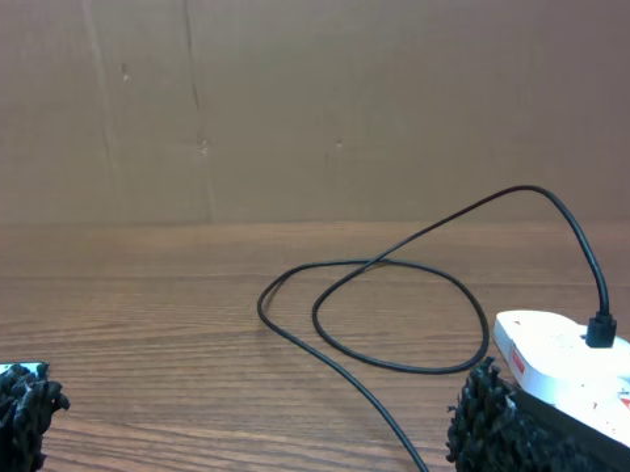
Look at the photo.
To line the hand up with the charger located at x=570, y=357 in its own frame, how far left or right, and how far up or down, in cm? 20.3 cm to the right and 11.5 cm down.
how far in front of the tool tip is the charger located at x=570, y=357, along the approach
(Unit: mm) Roughly 145 mm.
